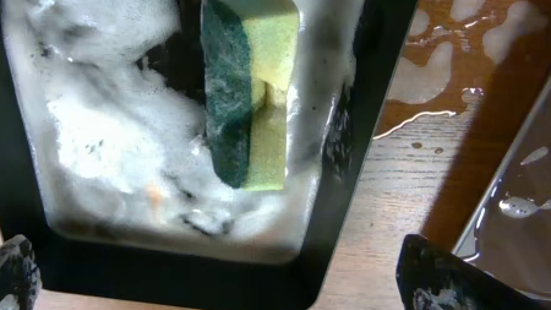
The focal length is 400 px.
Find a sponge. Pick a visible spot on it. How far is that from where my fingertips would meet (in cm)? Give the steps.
Where the fingertips would meet: pixel (215, 259), depth ~ 9.5 cm
Sponge: pixel (250, 25), depth ~ 14.3 cm
Ahead = object depth - fingertip depth = 14.3 - 9.5 = 4.8 cm
Right of the fingertips ~ 1.2 cm
Down from the fingertips ~ -6.7 cm
Distance = sqrt(ahead**2 + right**2 + down**2) = sqrt(4.8**2 + 1.2**2 + (-6.7)**2) = 8.3 cm
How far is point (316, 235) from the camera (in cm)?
24.3
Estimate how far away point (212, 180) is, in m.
0.242
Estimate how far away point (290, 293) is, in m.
0.258
